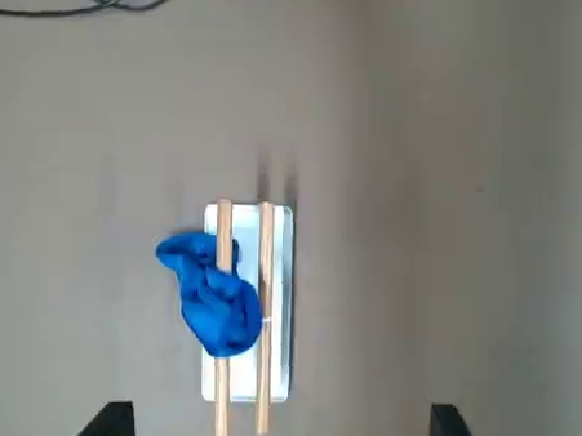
Operator: What depth would a depth sensor at the camera report for the spot at (136, 312)? I need it in inches. Reply in plain English.
Robot: 24.0 inches from the camera.
Operator: Camera distance of the spot at (186, 218)? I need it in inches. Reply in plain English.
Robot: It's about 24.1 inches away.
Operator: Camera distance of the spot at (85, 365)? I need it in inches. Reply in plain English.
Robot: Maybe 23.9 inches.
